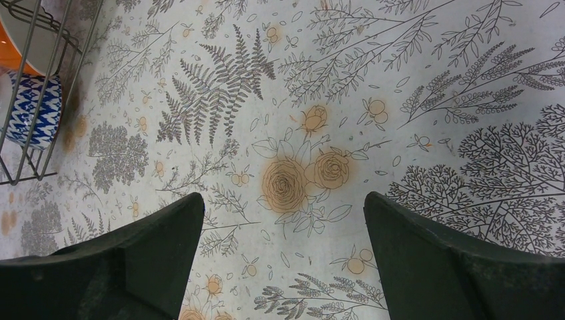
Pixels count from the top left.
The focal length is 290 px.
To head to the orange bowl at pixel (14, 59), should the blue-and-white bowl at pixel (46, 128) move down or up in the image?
up
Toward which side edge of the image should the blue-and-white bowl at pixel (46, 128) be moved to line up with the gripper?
right
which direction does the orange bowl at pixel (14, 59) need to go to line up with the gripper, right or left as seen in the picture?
right
